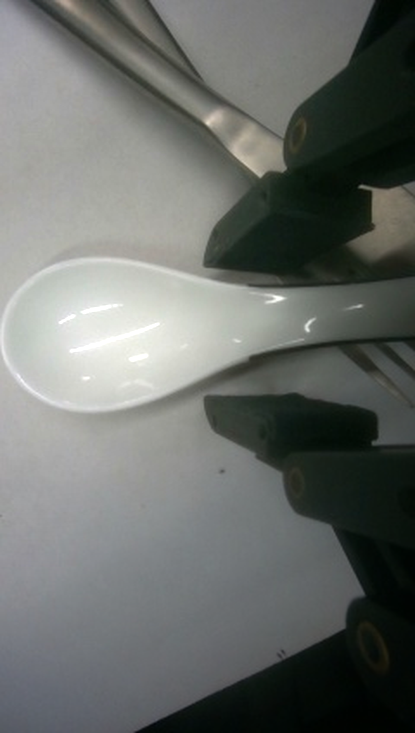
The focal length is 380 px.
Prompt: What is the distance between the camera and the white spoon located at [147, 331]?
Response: 0.103 metres

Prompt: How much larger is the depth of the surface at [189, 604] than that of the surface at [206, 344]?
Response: 0.021 metres

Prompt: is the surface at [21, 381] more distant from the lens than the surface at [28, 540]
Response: No

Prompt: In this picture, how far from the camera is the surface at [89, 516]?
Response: 0.120 metres

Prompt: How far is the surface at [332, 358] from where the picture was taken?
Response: 0.112 metres

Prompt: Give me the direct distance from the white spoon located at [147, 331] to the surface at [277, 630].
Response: 0.102 metres

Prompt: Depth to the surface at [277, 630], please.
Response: 0.118 metres

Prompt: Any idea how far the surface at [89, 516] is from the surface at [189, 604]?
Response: 0.043 metres

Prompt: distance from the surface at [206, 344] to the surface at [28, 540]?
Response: 0.089 metres

